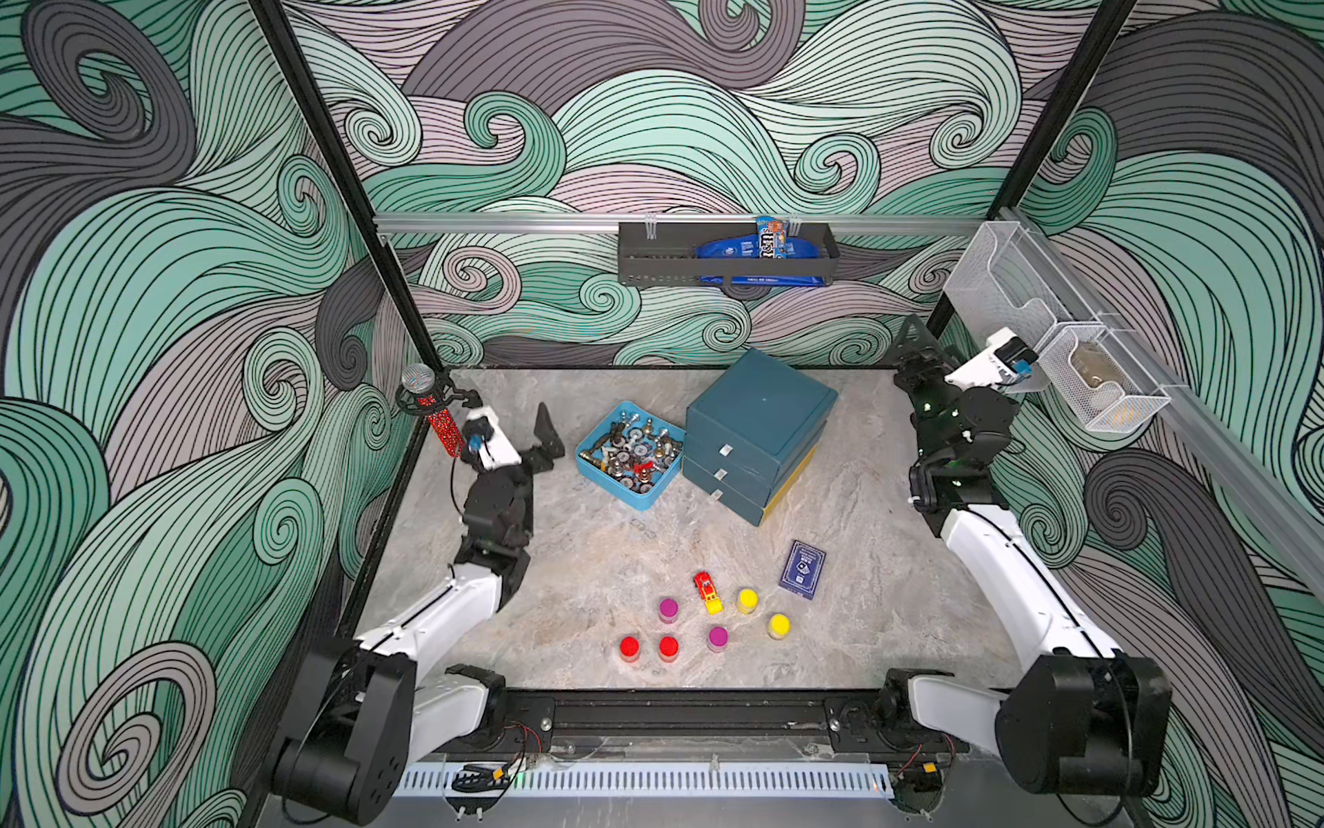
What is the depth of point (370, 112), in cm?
83.6
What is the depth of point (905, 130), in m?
0.861
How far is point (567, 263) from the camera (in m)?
1.072
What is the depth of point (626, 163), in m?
0.907
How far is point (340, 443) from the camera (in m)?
0.903
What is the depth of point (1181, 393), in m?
0.626
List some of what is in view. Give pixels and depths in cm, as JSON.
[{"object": "teal drawer cabinet", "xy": [752, 436], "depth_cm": 82.1}, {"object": "black base rail", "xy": [518, 722], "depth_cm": 73.6}, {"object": "red yellow toy car", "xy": [704, 582], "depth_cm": 86.7}, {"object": "black tripod with red microphone", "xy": [424, 391], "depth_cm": 84.0}, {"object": "blue snack packet", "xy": [736, 245], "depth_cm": 94.3}, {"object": "blue tray of hardware", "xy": [634, 454], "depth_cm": 106.4}]
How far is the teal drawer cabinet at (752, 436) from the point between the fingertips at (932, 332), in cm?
30.2
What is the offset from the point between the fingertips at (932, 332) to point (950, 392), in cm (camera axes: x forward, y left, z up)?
-7.9, 2.1, -9.0
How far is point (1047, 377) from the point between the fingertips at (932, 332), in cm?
18.3
